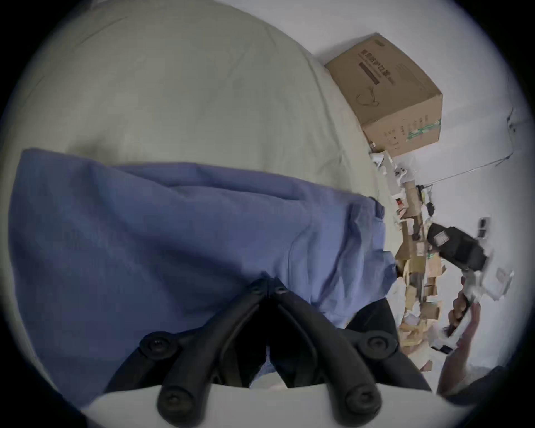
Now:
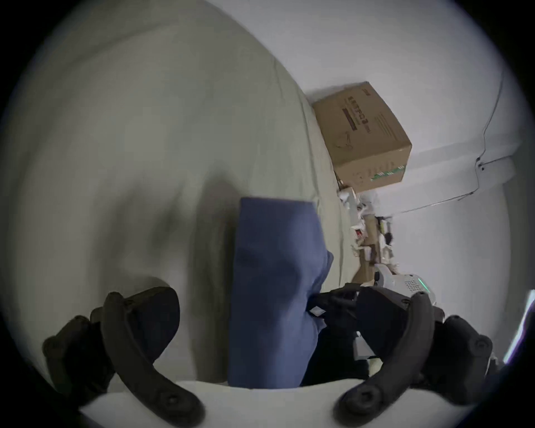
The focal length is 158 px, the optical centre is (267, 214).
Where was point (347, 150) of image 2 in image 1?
[372, 106]
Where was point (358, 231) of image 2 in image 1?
[398, 200]
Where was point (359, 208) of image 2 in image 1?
[397, 174]
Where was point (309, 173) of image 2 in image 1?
[322, 121]
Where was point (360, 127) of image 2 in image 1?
[382, 79]
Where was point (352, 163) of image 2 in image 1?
[381, 120]
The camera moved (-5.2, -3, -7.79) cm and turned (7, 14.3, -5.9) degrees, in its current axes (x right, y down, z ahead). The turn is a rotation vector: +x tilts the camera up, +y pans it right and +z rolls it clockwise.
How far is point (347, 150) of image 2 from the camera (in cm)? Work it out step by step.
In image 1: (372, 106)
Lens distortion: too large to triangulate
Estimated depth: about 77.9 cm
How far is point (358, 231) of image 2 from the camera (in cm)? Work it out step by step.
In image 1: (398, 200)
Lens distortion: too large to triangulate
Estimated depth: about 114.0 cm
